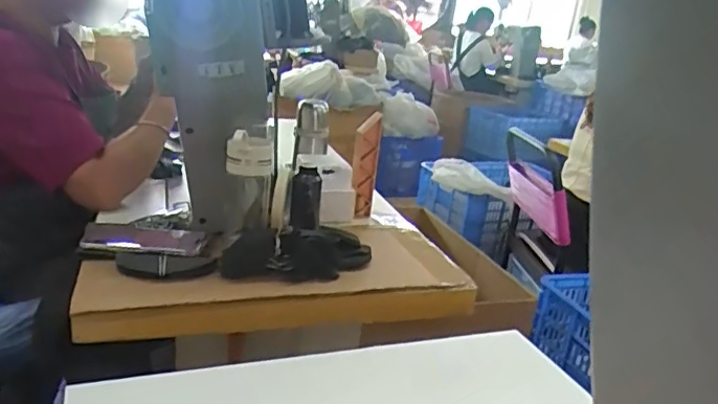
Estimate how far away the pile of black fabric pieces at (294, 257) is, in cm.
82.9
